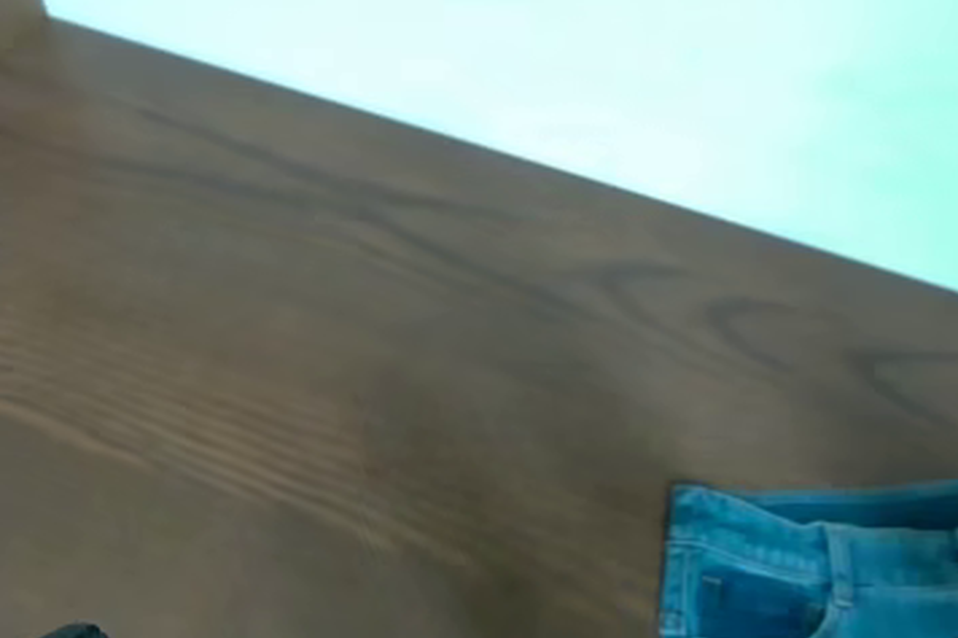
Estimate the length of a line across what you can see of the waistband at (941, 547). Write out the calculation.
True size: about 6.9 cm
Opposite edges: (938, 483), (944, 585)
Size in pixels = sqrt((944 - 938)^2 + (585 - 483)^2) = 102 px
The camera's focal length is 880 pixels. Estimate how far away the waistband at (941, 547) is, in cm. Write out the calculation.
Depth = focal length * true size / size in pixels = 880 * 6.9 / 102 = 59.5 cm
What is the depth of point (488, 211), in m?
0.673
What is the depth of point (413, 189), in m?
0.675
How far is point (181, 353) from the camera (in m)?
0.565
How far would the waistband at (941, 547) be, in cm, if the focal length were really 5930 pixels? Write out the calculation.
Depth = focal length * true size / size in pixels = 5930 * 6.9 / 102 = 401.1 cm
